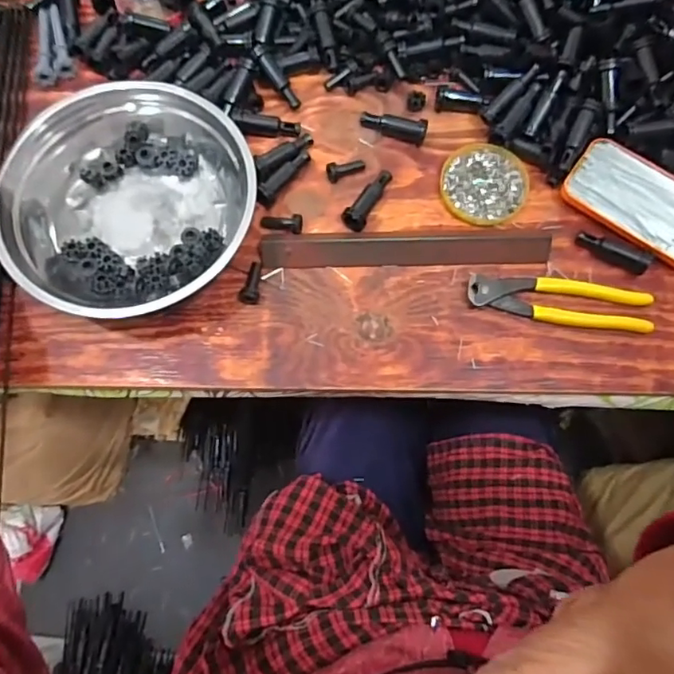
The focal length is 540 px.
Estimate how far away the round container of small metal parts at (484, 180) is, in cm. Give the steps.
Opposite edges: (439, 184), (529, 184)
Actual size across the view: about 8.8 cm
Size in the image = 529 - 439 = 90 px
Depth = focal length * actual size / size in the image = 540 * 8.8 / 90 = 52.8 cm
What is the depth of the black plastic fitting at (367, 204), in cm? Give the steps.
Opposite edges: (385, 170), (350, 230)
Actual size across the view: about 6.6 cm
Size in the image = sqrt((385 - 350)^2 + (230 - 170)^2) = 69 px
Depth = focal length * actual size / size in the image = 540 * 6.6 / 69 = 51.7 cm
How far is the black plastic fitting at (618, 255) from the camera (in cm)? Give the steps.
Opposite edges: (576, 236), (649, 267)
Actual size across the view: about 7.4 cm
Size in the image = sqrt((649 - 576)^2 + (267 - 236)^2) = 79 px
Depth = focal length * actual size / size in the image = 540 * 7.4 / 79 = 50.6 cm
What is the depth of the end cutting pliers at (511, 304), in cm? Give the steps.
Opposite edges: (467, 298), (652, 322)
Actual size across the view: about 17.0 cm
Size in the image = sqrt((652 - 467)^2 + (322 - 298)^2) = 187 px
Depth = focal length * actual size / size in the image = 540 * 17.0 / 187 = 49.1 cm
